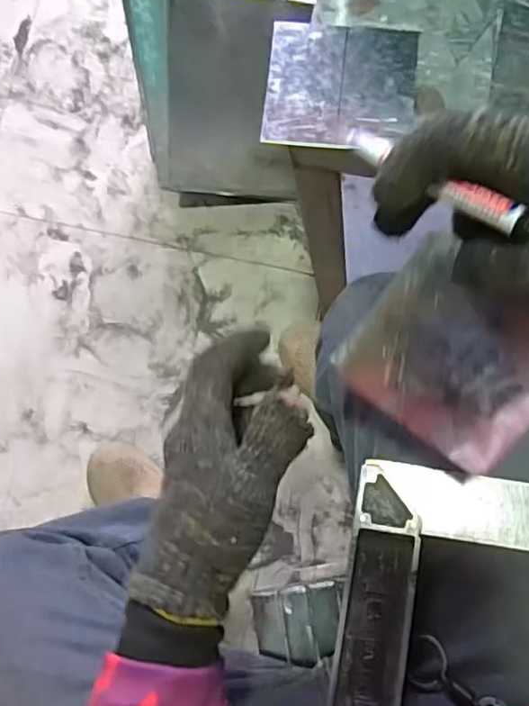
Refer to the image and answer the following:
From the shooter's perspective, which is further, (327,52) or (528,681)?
(327,52)

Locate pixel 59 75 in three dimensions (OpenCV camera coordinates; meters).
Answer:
(-0.330, -0.456, 1.128)

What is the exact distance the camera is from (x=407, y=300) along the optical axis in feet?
1.08

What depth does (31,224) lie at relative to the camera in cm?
109.0

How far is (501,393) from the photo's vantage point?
33.0 cm

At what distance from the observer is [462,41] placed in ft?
1.54

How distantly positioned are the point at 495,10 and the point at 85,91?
81.3 centimetres

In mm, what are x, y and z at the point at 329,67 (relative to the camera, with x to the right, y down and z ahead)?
(52, -210, 479)

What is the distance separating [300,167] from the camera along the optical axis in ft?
1.66

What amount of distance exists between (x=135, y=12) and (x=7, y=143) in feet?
1.22

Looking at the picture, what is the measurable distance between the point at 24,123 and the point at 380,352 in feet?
3.17

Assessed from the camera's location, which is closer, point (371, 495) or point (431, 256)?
point (431, 256)

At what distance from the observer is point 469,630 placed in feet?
1.23

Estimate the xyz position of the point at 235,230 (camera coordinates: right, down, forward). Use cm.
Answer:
(-4.0, -19.4, 104.6)

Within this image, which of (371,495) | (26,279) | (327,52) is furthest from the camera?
(26,279)

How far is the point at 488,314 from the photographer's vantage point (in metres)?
0.31

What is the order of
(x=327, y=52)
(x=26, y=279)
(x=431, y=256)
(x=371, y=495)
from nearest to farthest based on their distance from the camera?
(x=431, y=256) < (x=371, y=495) < (x=327, y=52) < (x=26, y=279)

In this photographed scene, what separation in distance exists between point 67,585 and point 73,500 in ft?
1.76

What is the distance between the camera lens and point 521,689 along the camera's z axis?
1.139 ft

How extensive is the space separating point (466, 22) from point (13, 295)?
81.8cm

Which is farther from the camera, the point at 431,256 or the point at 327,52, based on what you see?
the point at 327,52

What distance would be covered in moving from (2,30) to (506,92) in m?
0.98

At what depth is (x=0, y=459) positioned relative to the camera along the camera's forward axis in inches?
39.15
